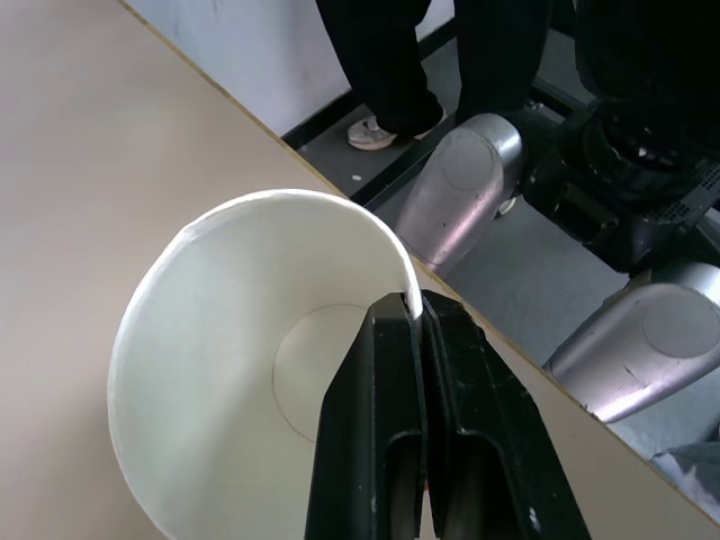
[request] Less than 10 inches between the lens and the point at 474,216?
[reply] No.
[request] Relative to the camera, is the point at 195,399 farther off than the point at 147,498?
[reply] Yes.
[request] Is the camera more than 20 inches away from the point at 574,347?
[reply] No.
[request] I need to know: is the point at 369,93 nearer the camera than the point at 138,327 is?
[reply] No.
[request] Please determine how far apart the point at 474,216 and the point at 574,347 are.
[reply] 5.7 inches.
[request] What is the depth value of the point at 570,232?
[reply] 13.7 inches.
